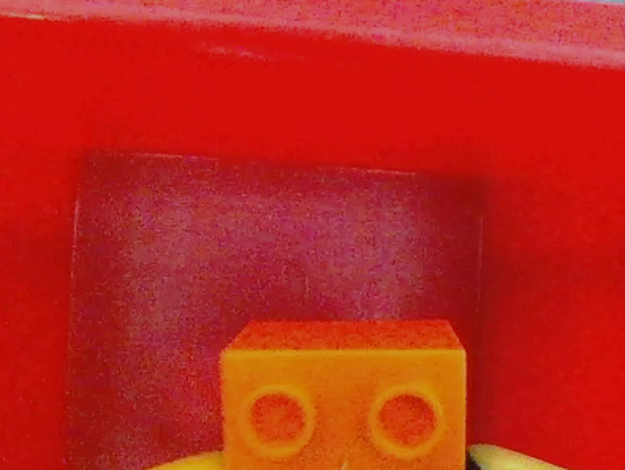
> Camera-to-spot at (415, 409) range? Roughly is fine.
80 millimetres
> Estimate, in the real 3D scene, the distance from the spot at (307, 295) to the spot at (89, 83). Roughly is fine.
73 millimetres
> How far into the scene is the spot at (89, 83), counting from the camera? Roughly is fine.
93 millimetres
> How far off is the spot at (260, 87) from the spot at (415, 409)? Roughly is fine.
50 millimetres
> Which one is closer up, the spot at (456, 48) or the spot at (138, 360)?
the spot at (456, 48)
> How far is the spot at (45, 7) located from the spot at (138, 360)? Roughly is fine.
90 millimetres
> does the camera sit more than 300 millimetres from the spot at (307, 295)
no
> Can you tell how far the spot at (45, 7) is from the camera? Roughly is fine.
73 millimetres
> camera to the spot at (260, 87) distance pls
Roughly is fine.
92 millimetres
